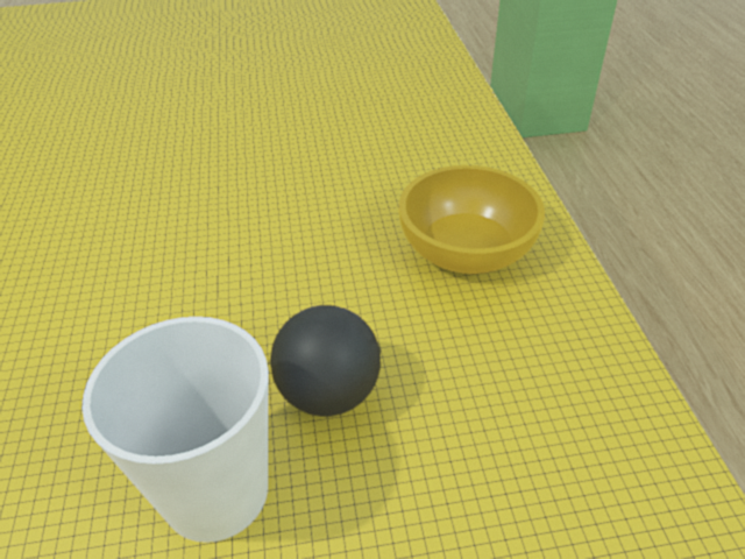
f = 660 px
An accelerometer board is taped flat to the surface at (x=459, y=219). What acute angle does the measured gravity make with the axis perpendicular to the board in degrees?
1
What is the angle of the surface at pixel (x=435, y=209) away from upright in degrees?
42
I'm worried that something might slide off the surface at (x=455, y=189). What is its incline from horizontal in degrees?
66
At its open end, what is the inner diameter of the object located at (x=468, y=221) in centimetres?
10
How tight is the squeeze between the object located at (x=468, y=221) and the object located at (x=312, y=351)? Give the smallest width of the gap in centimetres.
9
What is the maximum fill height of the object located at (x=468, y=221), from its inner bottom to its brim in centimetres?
3
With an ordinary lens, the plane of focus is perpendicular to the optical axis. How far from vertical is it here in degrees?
43
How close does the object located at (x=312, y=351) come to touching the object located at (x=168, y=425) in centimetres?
2
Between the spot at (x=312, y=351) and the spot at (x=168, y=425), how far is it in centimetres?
9
